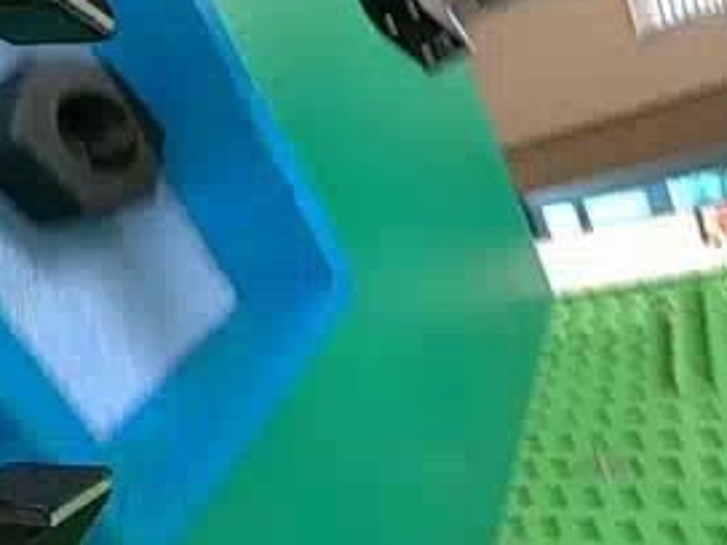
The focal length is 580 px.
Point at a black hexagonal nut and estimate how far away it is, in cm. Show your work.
Location: (62, 108)
Edge pixels: (66, 62), (66, 220)
Apparent span = 220 - 62 = 158 px
Actual span ≈ 9.3 cm
Depth = focal length × actual span / apparent span = 580 × 9.3 / 158 = 34.1 cm
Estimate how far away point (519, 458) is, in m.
0.898
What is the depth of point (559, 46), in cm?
248.4
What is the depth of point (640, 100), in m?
2.433
